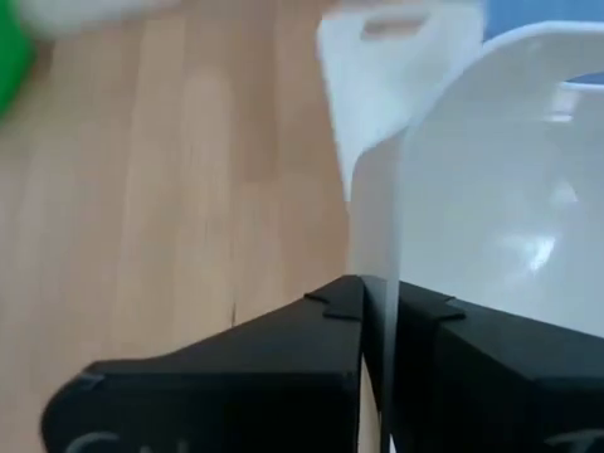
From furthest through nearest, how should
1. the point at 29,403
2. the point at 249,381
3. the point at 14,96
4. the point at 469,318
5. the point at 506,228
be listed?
the point at 14,96
the point at 29,403
the point at 506,228
the point at 469,318
the point at 249,381

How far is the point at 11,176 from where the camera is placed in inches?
15.48

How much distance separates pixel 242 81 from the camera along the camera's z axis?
42.2cm

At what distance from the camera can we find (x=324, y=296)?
81mm

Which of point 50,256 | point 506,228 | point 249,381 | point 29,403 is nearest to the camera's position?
point 249,381

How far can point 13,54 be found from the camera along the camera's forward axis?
41.8 cm

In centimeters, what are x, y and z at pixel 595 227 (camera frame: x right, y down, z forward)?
(12.0, 0.0, 15.9)

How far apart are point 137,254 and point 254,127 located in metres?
0.159

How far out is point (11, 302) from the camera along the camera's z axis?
34.9 cm

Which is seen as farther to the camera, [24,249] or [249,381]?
[24,249]

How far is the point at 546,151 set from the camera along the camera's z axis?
5.92 inches

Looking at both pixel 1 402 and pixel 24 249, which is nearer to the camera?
pixel 1 402

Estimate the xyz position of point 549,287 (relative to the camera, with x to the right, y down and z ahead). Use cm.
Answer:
(10.3, 2.5, 16.3)

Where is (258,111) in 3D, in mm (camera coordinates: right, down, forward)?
(-42, -113, 406)

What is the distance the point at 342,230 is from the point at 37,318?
263mm

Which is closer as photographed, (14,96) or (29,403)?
(29,403)

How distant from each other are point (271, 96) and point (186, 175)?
0.116 m

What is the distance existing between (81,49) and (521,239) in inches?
18.77

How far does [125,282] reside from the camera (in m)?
0.350

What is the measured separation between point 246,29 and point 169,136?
15.1 cm

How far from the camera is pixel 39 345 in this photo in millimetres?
334

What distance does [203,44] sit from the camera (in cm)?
44.4

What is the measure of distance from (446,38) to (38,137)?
398 millimetres
